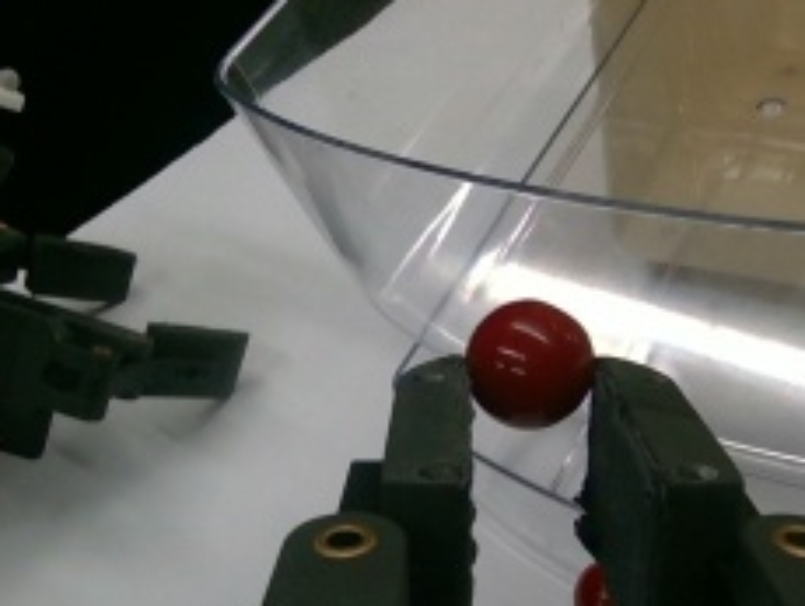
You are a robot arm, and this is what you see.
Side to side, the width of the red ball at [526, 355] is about 0.7 inches.
